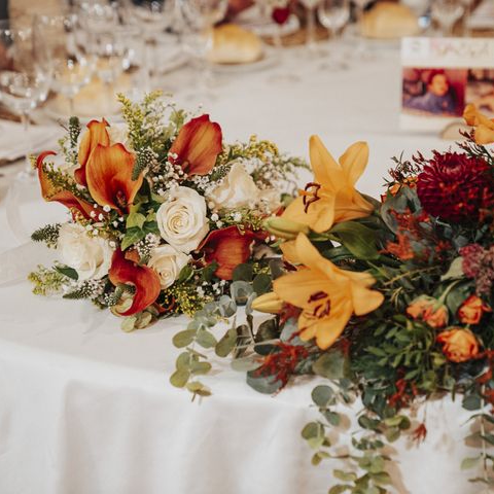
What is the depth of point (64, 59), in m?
1.81
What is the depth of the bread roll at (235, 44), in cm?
231.2
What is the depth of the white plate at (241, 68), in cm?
228.7
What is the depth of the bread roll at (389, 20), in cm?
252.0
